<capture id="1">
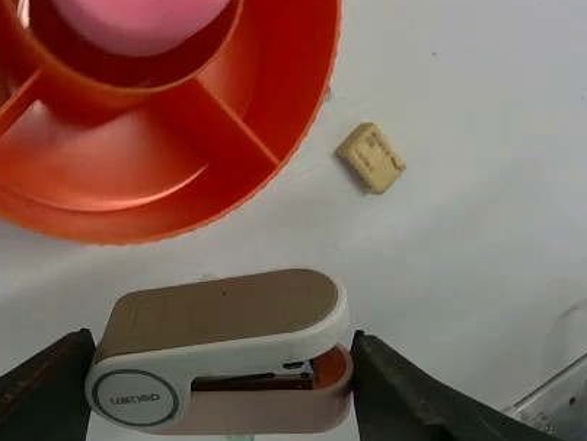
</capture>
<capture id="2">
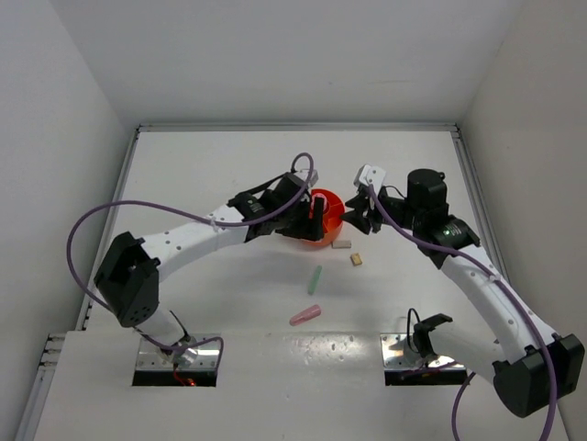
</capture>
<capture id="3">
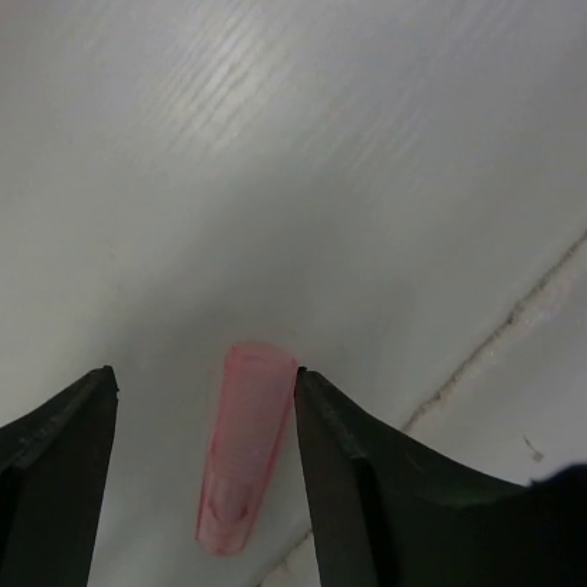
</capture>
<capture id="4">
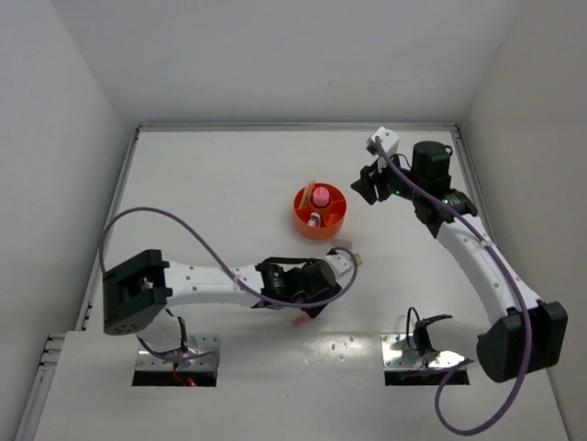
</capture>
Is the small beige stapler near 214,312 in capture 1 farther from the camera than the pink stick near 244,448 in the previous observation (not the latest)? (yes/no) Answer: no
